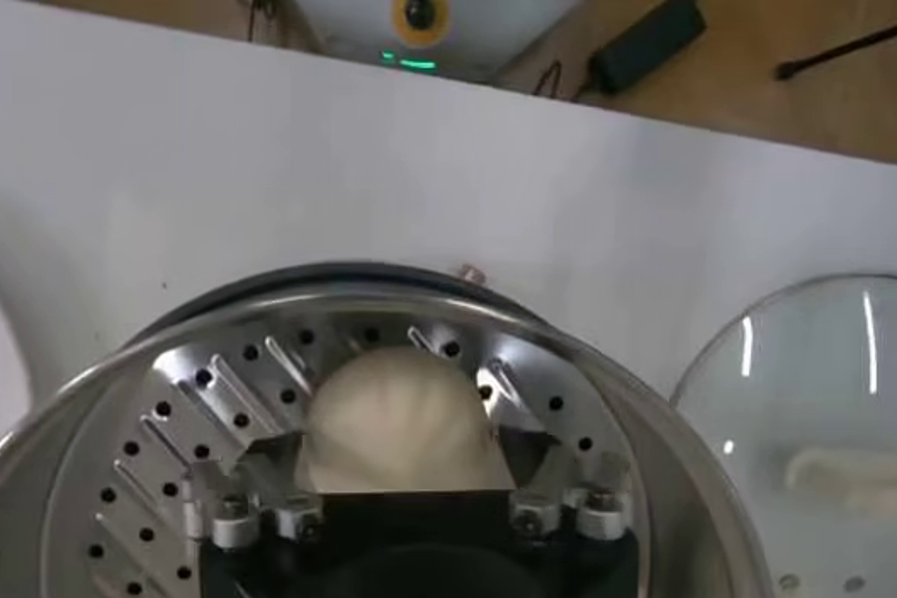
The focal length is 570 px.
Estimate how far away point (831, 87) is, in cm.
109.1
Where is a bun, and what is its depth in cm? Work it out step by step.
Position in the image: (396, 423)
Edges: (307, 420), (484, 417)
Apparent size = sqrt((484 - 307)^2 + (420 - 417)^2) = 177 px
True size ≈ 7.6 cm
Depth = focal length * true size / apparent size = 570 * 7.6 / 177 = 24.5 cm
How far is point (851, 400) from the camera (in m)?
0.416
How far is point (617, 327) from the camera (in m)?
0.401
